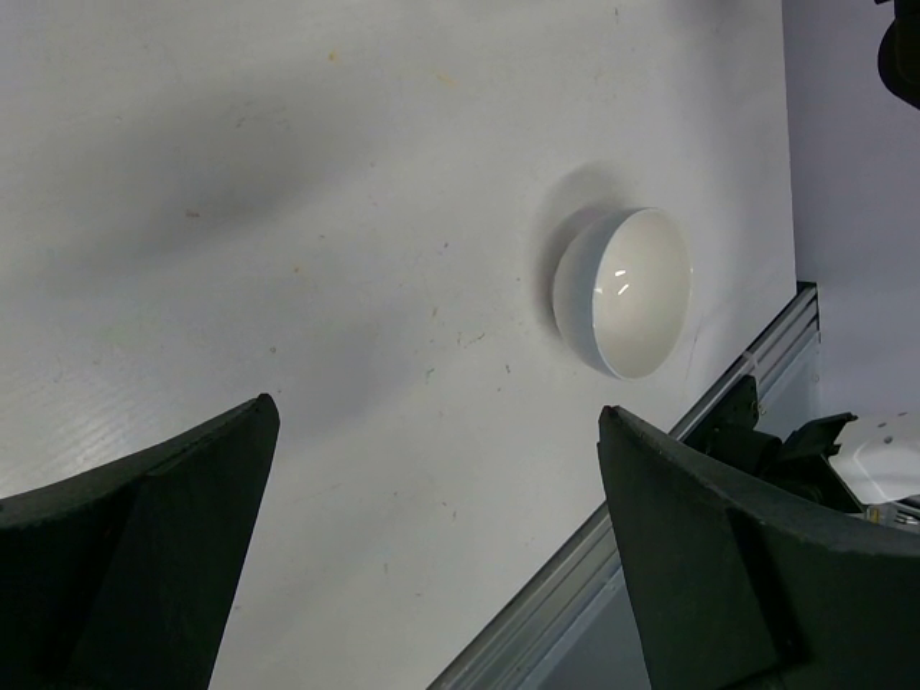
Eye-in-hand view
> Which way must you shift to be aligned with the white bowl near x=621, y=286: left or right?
Right.
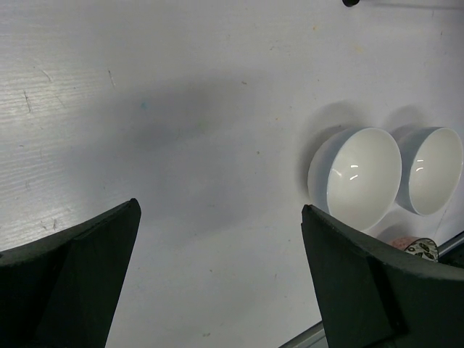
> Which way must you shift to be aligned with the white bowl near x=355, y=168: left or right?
Right.
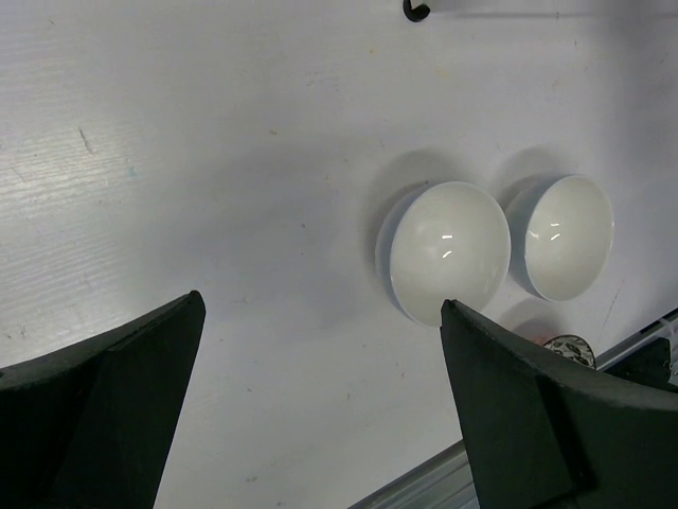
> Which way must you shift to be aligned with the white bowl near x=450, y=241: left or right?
Right.
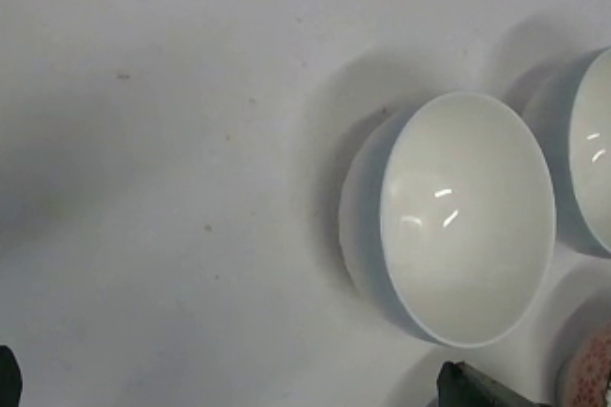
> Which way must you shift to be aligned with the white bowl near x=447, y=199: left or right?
Right.
